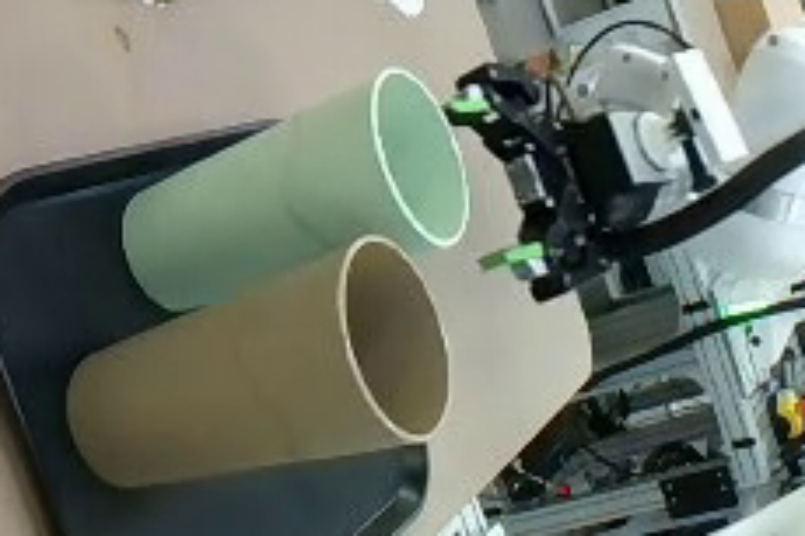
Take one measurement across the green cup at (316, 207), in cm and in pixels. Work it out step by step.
Actual size ≈ 17.1 cm
Opposite edges: (149, 290), (454, 140)
Apparent size = √((454 - 149)² + (290 - 140)²) = 340 px
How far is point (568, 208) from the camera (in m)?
0.792
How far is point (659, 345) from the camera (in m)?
2.543
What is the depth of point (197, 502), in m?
0.625
